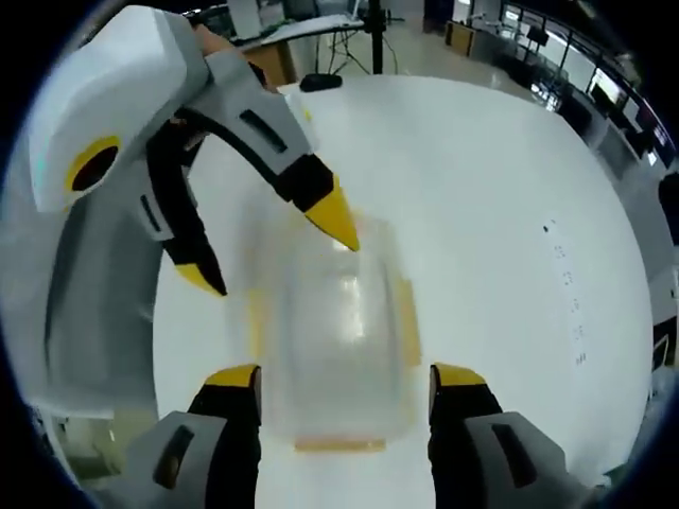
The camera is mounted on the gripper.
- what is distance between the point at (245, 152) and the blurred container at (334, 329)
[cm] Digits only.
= 17.8
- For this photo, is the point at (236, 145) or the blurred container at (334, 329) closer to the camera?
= point at (236, 145)
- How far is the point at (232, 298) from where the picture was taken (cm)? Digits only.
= 23.2
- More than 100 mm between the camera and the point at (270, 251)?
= Yes.
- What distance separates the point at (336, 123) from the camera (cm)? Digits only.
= 33.8
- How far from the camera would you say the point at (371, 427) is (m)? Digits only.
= 0.173
